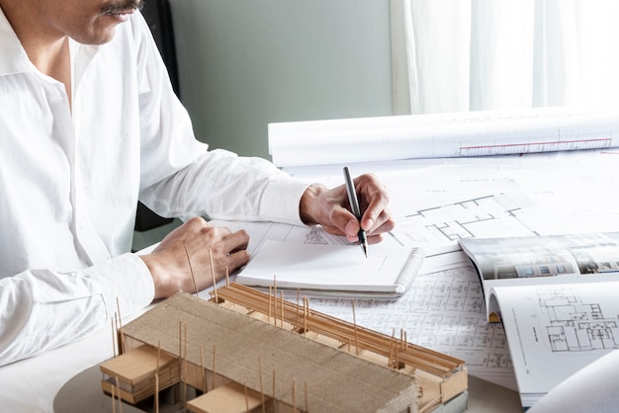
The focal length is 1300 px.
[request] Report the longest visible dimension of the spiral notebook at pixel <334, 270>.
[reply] about 20 cm
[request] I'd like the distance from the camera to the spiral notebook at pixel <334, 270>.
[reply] about 149 cm
